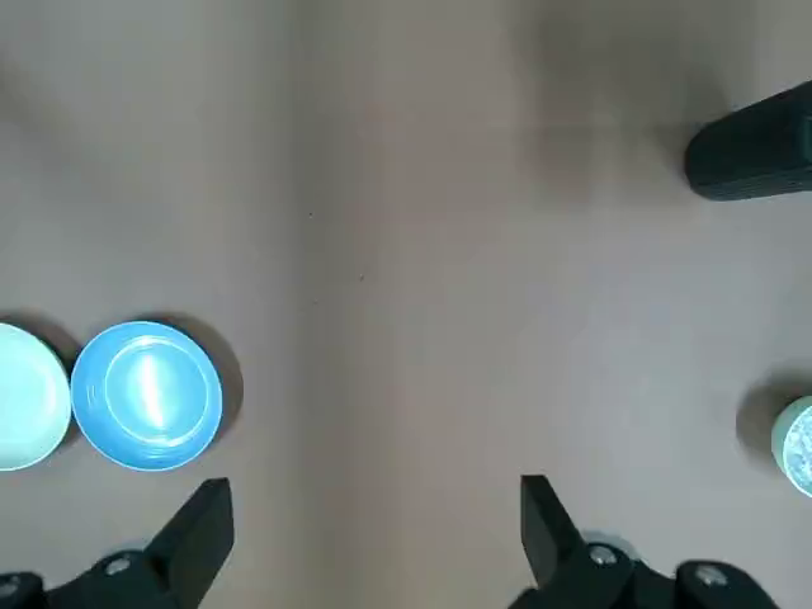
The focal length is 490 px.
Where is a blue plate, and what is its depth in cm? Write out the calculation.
Position in the image: (145, 386)
Opposite edges: (71, 395), (221, 395)
Apparent size = 221 − 71 = 150 px
True size ≈ 19.4 cm
Distance from the camera = focal length × true size ÷ apparent size = 490 × 19.4 ÷ 150 = 63.4 cm
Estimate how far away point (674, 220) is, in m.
0.601
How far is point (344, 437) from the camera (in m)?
0.649
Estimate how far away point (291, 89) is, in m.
0.595
